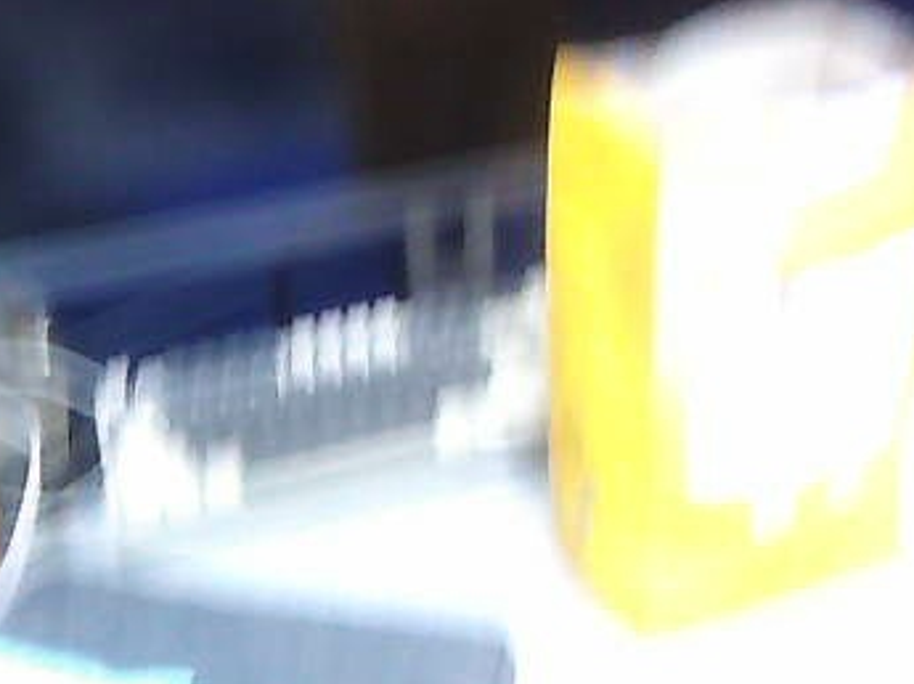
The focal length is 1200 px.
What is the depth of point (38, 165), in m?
0.631
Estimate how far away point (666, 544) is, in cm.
55.6
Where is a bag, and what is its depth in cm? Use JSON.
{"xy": [751, 319], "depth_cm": 49.3}
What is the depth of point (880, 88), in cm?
46.7
